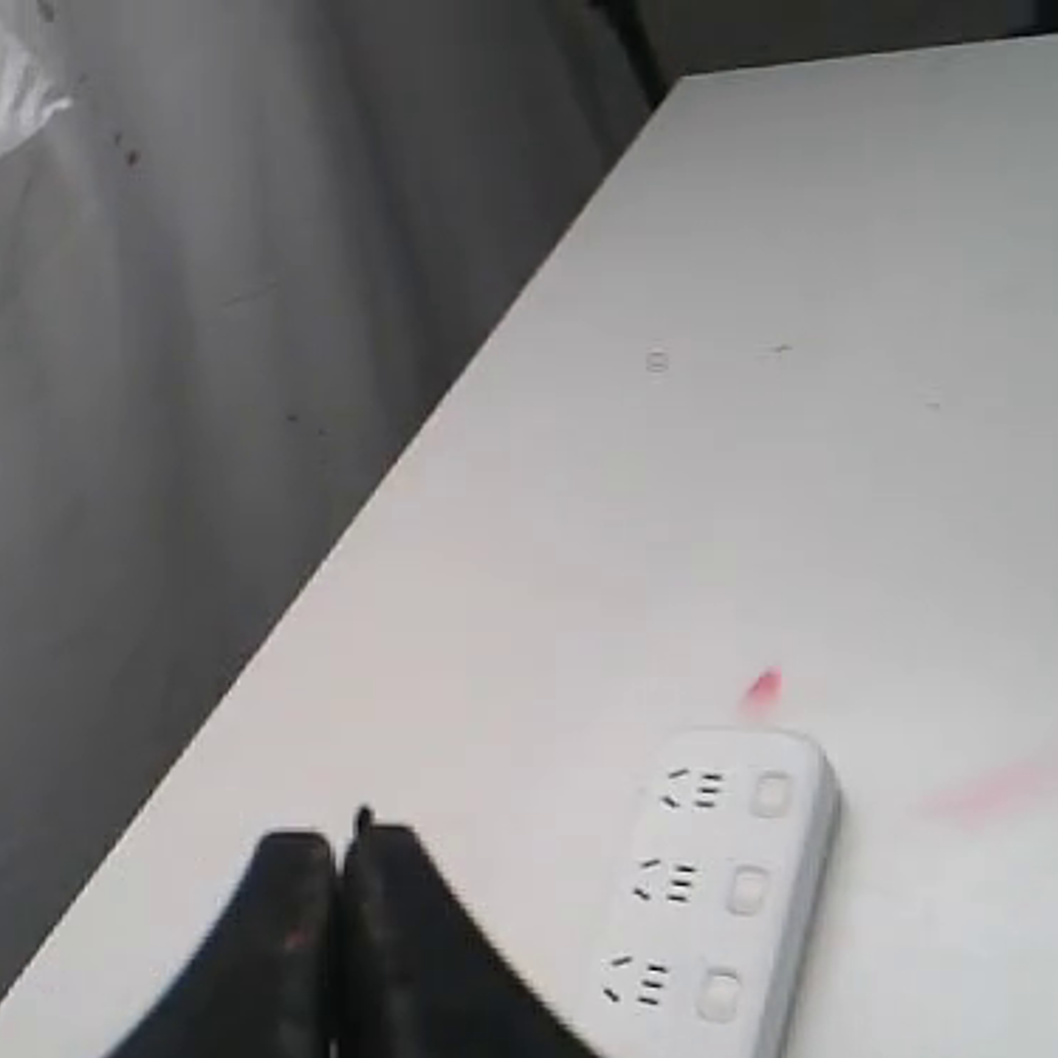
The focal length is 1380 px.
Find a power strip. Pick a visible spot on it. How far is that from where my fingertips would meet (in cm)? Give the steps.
Where the fingertips would meet: at (344, 984), depth ~ 12.0 cm
Power strip: at (720, 932), depth ~ 51.8 cm
Forward = object depth - fingertip depth = 51.8 - 12.0 = 39.8 cm
Right of the fingertips ~ 14.5 cm
Down from the fingertips ~ 8.6 cm
Distance = sqrt(forward**2 + right**2 + down**2) = sqrt(39.8**2 + 14.5**2 + 8.6**2) = 43.2 cm
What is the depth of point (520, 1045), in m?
0.08
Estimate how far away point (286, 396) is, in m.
1.26
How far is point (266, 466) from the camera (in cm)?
125.0
